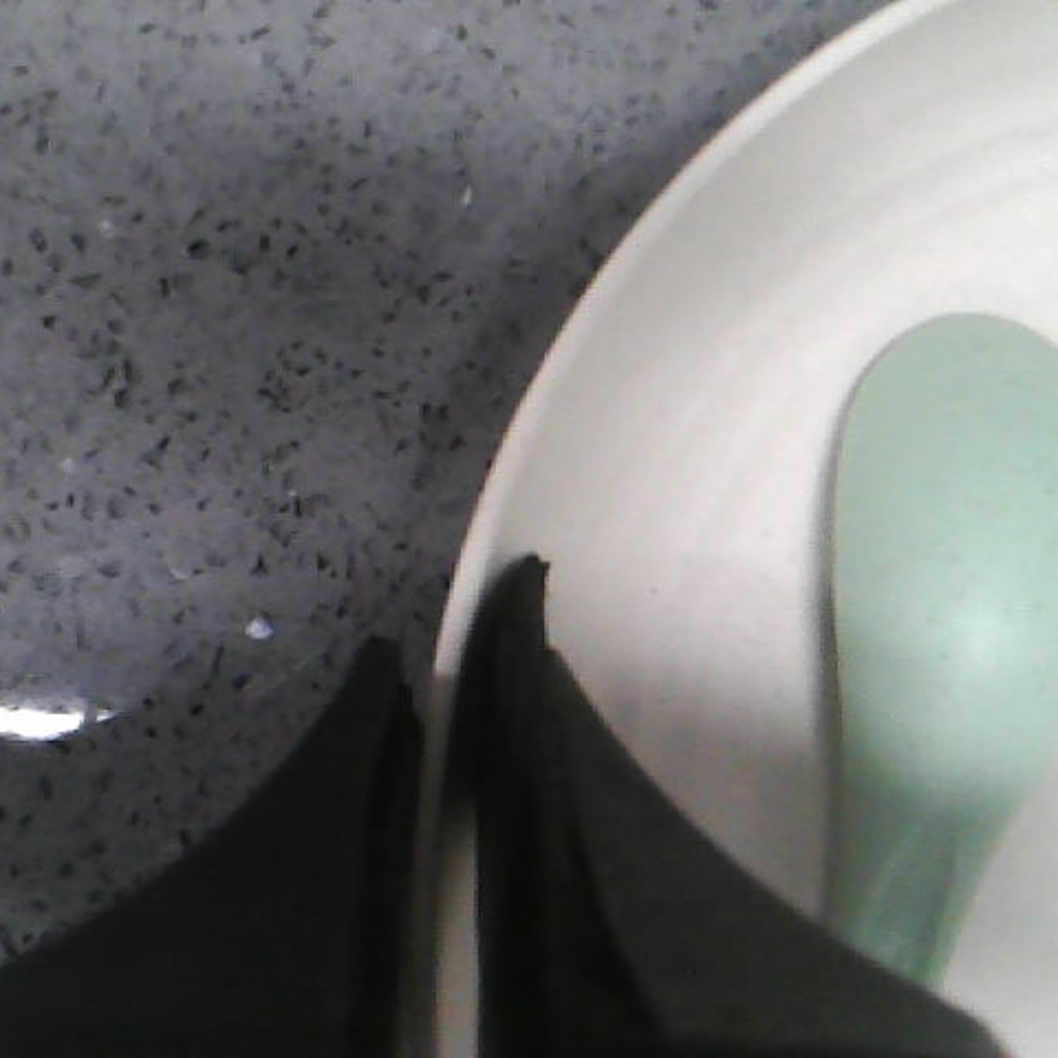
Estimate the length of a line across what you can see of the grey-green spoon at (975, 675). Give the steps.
Actual size ~ 8.0 cm
Endpoints: (974, 891), (978, 316)
Size in pixels = sqrt((978 - 974)**2 + (891 - 316)**2) = 575 px
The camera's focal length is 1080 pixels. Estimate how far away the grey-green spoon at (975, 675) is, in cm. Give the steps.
Distance = focal length * actual size / size in pixels = 1080 * 8.0 / 575 = 15.0 cm
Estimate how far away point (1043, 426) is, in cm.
15.1
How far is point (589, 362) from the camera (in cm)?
13.3
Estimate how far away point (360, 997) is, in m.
0.062
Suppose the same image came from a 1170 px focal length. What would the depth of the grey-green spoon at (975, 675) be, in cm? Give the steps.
Distance = focal length * actual size / size in pixels = 1170 * 8.0 / 575 = 16.3 cm
